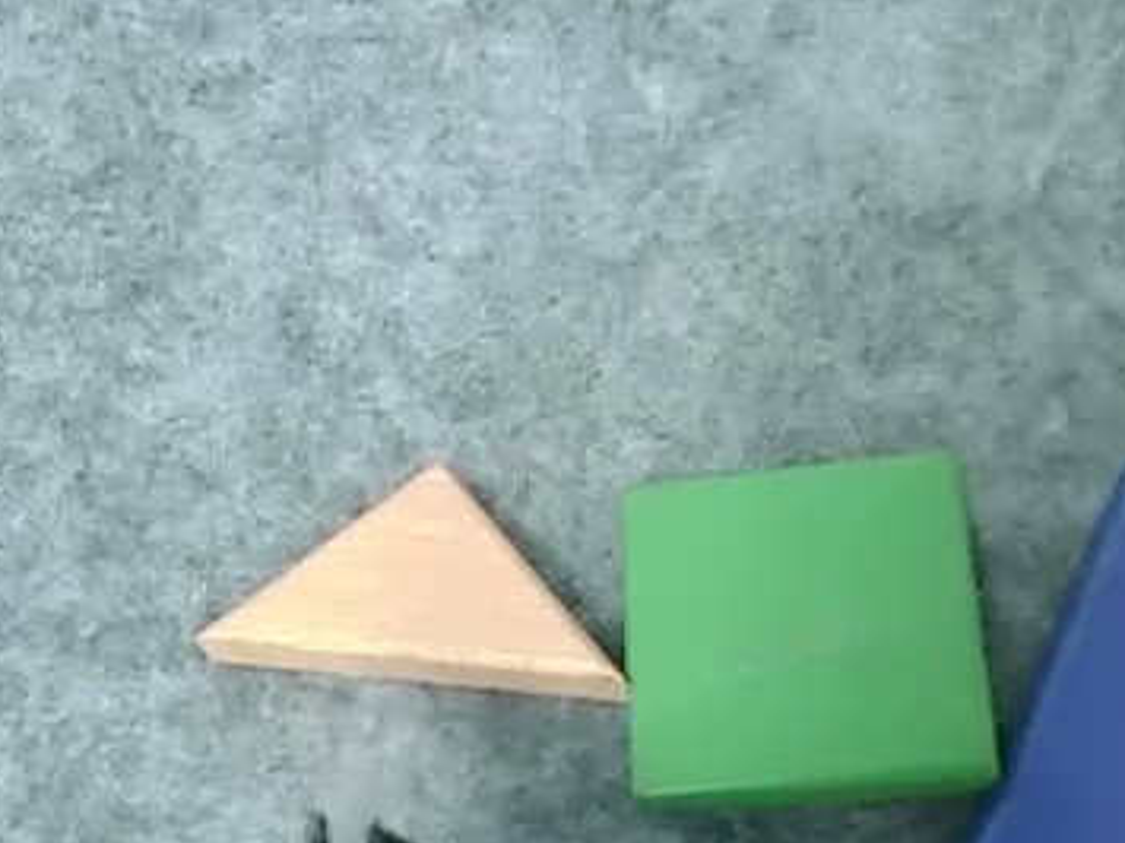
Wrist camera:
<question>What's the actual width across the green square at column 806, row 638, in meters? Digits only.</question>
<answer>0.04</answer>
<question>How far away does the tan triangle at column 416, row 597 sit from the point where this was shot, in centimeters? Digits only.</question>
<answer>17</answer>
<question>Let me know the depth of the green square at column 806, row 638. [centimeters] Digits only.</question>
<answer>15</answer>
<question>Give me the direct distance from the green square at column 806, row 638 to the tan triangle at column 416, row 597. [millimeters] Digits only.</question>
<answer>45</answer>
